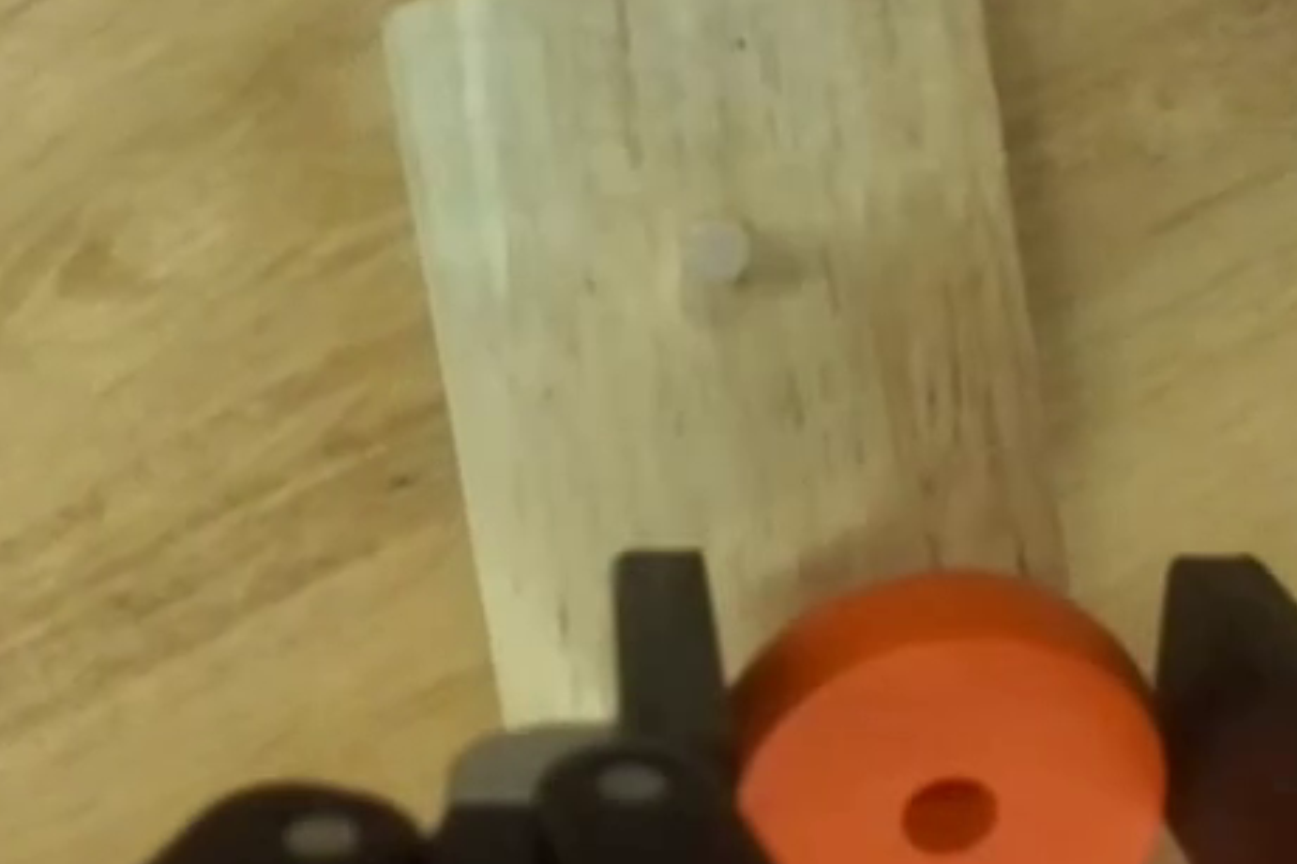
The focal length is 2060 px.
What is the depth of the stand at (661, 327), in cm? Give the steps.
Physical size ≈ 5.3 cm
Endpoints: (439, 368), (1023, 262)
Size in pixels = √((1023 − 439)² + (368 − 262)²) = 594 px
Distance = focal length × physical size ÷ size in pixels = 2060 × 5.3 ÷ 594 = 18.4 cm
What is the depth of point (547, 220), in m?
0.183
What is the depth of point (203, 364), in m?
0.203
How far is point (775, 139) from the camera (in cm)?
18.1
